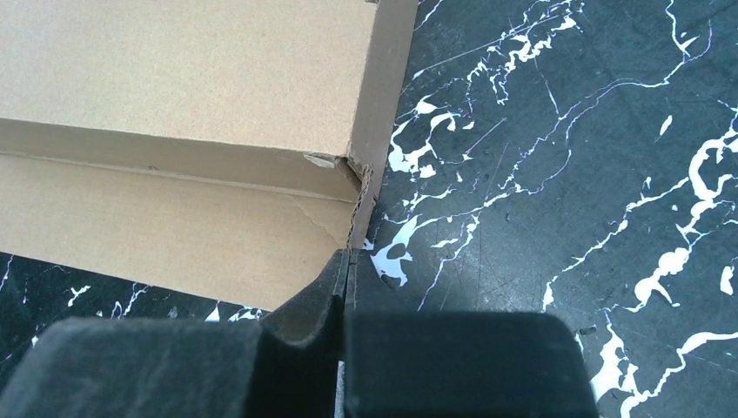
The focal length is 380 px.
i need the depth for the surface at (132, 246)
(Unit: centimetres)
20.3 centimetres
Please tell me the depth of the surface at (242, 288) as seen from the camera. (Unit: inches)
7.3 inches
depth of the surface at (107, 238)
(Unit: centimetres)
20.7 centimetres
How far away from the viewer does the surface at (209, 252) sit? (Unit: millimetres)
193 millimetres
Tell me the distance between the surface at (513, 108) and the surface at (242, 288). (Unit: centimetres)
16.0 centimetres
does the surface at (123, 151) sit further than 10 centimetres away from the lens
Yes
